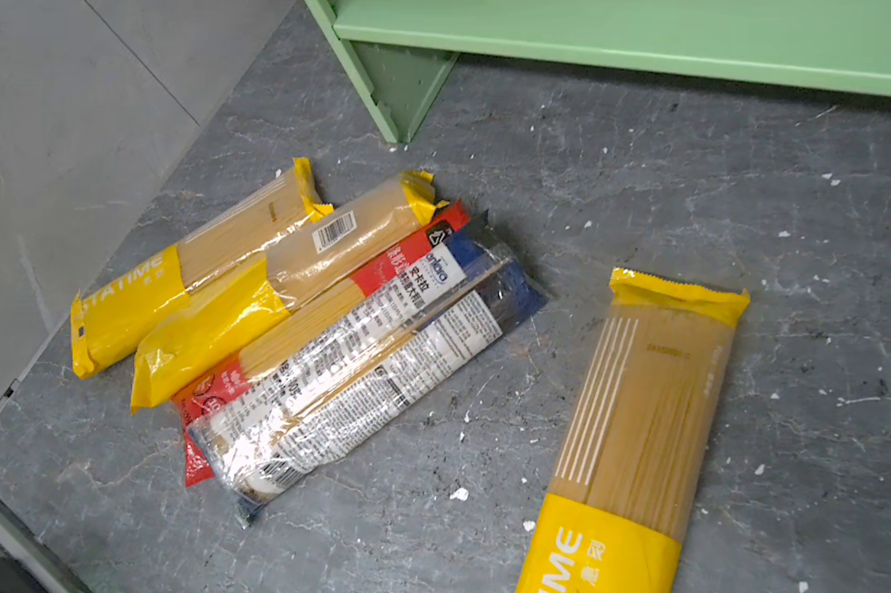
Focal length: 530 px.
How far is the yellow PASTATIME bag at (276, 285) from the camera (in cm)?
46.5
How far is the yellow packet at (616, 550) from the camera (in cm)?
29.2
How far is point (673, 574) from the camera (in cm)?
29.8
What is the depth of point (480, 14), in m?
0.356
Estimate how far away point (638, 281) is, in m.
0.376
